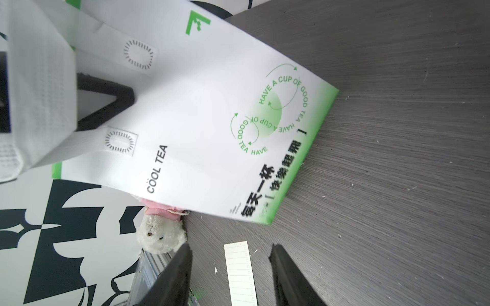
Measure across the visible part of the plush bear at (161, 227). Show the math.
Physical size: about 11.8 cm
Opposite edges: (140, 225), (185, 231)
Apparent size = sqrt((185 - 140)^2 + (231 - 225)^2) = 45 px
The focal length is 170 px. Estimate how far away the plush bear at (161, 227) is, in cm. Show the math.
Distance from the camera = focal length * physical size / apparent size = 170 * 11.8 / 45 = 44.6 cm
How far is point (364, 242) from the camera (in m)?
0.224
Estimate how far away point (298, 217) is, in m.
0.287
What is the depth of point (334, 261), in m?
0.243
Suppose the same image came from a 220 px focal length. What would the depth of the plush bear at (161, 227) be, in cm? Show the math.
Distance from the camera = focal length * physical size / apparent size = 220 * 11.8 / 45 = 57.7 cm
